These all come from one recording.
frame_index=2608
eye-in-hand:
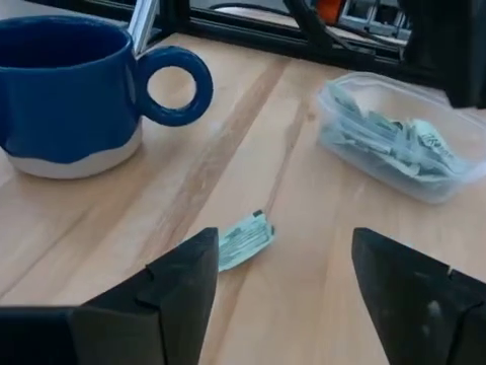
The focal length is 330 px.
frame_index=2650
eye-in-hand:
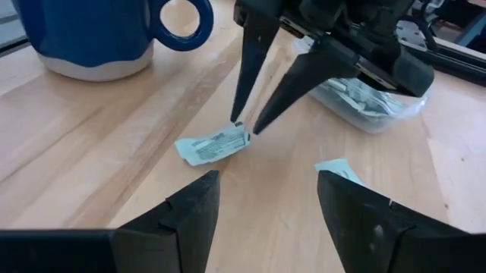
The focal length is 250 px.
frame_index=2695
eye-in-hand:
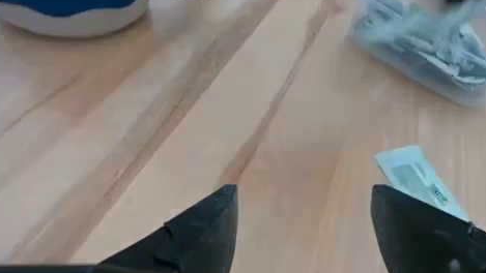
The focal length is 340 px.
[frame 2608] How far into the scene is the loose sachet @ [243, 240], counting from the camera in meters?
Looks like 0.208 m.

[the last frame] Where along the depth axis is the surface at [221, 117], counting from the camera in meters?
The camera is 0.205 m from the surface at [221, 117].

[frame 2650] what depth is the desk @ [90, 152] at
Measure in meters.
I'd estimate 0.176 m.

